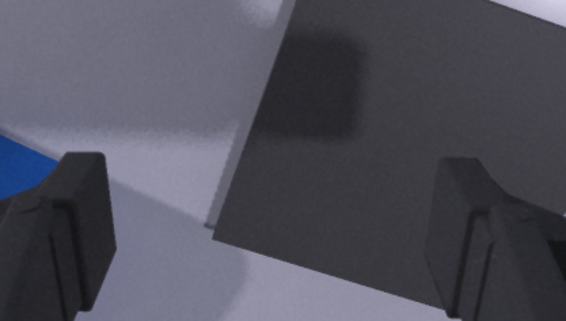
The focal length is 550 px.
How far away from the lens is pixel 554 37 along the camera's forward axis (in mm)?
149

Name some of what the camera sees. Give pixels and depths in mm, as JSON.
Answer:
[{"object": "tile", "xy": [409, 104], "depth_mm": 160}]

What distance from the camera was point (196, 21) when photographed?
15.6 cm

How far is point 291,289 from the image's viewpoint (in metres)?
0.205

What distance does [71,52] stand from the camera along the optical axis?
16.2 centimetres

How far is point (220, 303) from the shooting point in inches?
8.25

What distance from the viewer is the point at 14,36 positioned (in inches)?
6.28

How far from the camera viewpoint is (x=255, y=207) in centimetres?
18.0
